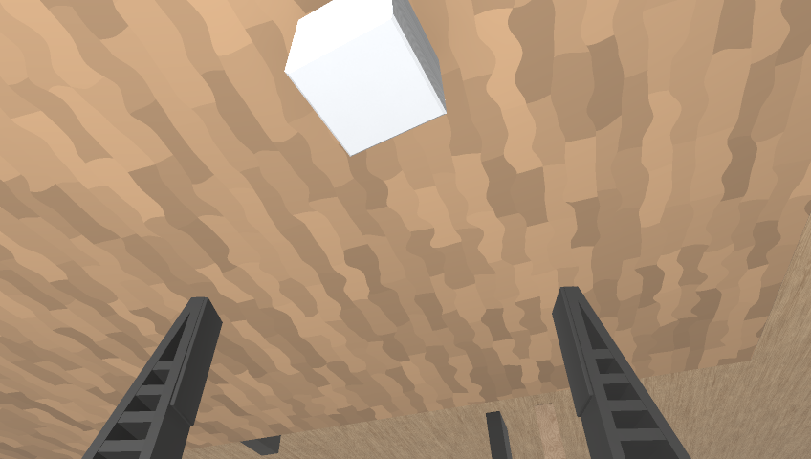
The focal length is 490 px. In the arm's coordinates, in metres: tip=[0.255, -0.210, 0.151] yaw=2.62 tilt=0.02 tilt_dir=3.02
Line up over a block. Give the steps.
Block: pixel (366, 70)
Where the gripper would land: (384, 99)
Offset right in the picture ≈ -0.007 m
Offset up in the picture ≈ 0.014 m
Picture right, in the arm's axes = (cos(yaw), sin(yaw)) = (cos(2.62), sin(2.62)) = (-0.867, 0.498)
Picture up, in the arm's axes = (-sin(yaw), cos(yaw)) = (-0.498, -0.867)
Move = offset right × picture right + offset up × picture up = -0.007 × (-0.867, 0.498) + 0.014 × (-0.498, -0.867) = (-0.001, -0.016) m
New position = tip + move = (0.255, -0.210) + (-0.001, -0.016) = (0.254, -0.226) m
Distance to move = √((-0.001)² + (-0.016)²) = 0.016 m
Lined up before moving (within 0.02 m)? 0.016 < 0.02, so yes
